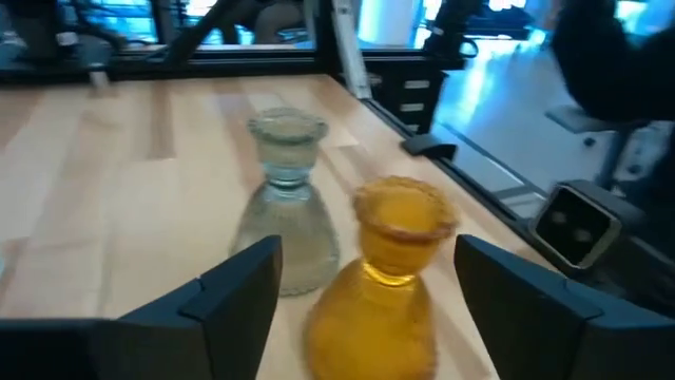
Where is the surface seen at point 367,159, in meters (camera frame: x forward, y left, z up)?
(0.337, -0.027, 0.033)

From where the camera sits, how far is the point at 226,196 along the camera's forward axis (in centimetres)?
27.0

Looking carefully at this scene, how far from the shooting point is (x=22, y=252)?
0.206 metres

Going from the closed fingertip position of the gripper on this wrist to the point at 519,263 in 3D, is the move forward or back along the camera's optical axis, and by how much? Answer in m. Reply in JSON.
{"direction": "back", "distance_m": 0.026}

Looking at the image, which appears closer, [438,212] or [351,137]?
[438,212]

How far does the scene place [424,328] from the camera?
0.155m

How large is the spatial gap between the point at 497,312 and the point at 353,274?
75mm

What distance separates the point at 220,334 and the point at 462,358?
0.499 feet

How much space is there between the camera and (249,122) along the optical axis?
0.169 metres

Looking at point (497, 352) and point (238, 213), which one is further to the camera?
point (238, 213)

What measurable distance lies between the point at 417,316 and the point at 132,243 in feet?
0.607

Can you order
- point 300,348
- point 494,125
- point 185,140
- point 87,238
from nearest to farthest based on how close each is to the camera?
point 300,348, point 87,238, point 185,140, point 494,125

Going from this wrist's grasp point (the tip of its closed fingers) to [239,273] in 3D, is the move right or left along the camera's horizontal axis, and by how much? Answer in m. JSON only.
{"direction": "left", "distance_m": 0.033}

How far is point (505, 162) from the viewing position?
217.7cm

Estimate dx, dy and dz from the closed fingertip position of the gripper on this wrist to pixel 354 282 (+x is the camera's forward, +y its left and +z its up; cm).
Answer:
(3.8, 0.4, -1.9)

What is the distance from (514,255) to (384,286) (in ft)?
0.199

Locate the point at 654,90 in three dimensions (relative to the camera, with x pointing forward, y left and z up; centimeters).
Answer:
(56.1, -52.2, 17.2)

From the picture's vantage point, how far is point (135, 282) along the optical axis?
7.74 inches

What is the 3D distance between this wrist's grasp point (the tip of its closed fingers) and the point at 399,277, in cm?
3.0

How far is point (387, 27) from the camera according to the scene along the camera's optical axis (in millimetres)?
4150

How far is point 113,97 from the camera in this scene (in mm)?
409

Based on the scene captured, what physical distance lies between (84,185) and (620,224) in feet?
1.219

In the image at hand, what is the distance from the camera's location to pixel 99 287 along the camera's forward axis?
0.191m

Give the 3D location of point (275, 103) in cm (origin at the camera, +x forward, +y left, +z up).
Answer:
(43.5, 8.2, 11.5)

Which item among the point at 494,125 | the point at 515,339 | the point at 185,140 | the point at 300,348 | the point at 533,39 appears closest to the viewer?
the point at 515,339

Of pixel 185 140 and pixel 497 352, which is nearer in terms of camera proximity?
pixel 497 352

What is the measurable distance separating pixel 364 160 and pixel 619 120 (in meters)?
0.596
